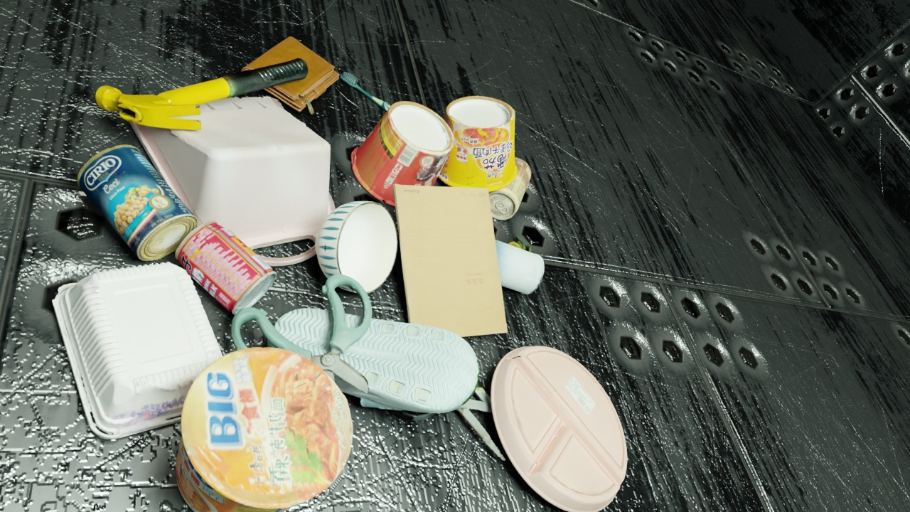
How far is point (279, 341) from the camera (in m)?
0.698
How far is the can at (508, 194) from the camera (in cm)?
110.4
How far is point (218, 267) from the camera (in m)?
0.699
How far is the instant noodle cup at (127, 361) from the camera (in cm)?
64.8
